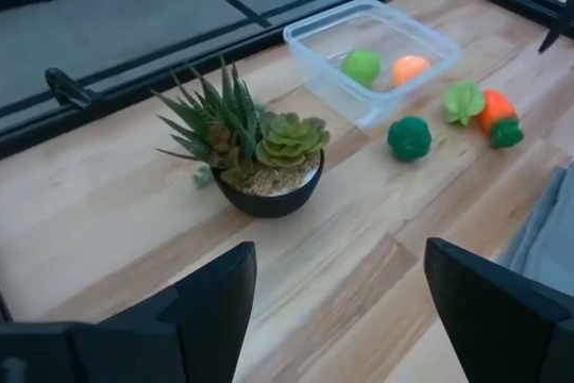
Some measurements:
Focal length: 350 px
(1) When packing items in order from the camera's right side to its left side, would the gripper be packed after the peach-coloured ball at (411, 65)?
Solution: yes
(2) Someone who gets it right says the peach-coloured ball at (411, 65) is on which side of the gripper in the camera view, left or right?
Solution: right
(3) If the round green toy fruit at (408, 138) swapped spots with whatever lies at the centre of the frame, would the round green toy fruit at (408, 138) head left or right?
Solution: left
